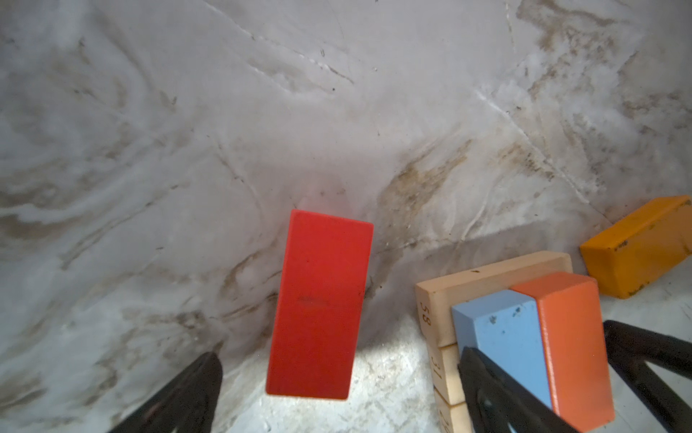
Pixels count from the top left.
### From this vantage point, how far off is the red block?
Roughly 9.1 cm from the viewpoint.

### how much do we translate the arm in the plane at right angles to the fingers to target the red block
0.9 cm left and 2.4 cm up should do it.

